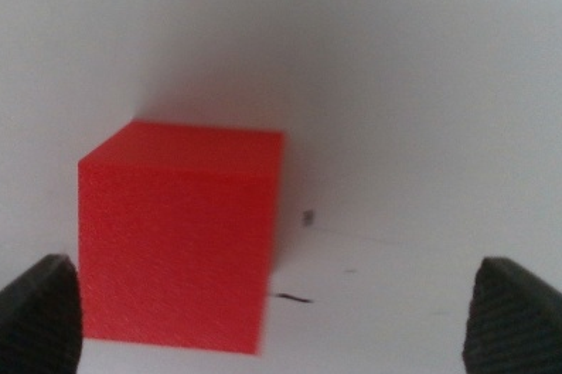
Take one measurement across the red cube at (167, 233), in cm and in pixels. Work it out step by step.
Physical span: about 4.7 cm
Edges: (78, 226), (273, 243)
Apparent span = sqrt((273 - 78)^2 + (243 - 226)^2) = 196 px
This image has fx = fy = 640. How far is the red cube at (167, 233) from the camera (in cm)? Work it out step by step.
Distance from the camera = focal length * physical span / apparent span = 640 * 4.7 / 196 = 15.3 cm
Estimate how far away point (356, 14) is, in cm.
18.3
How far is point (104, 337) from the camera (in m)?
0.161
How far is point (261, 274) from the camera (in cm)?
15.3
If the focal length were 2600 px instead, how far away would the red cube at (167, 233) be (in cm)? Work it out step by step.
Distance from the camera = focal length * physical span / apparent span = 2600 * 4.7 / 196 = 62.3 cm
